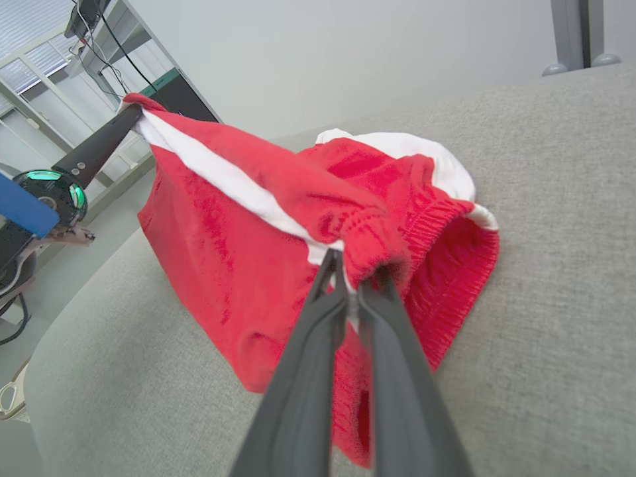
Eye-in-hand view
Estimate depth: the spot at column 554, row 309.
Estimated at 12.6 centimeters.
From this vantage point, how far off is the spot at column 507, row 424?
It's 11.1 centimeters away.
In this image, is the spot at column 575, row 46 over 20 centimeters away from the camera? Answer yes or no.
Yes
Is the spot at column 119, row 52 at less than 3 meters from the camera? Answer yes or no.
Yes
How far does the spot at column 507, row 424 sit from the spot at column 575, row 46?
Around 58.9 centimeters, point to point.
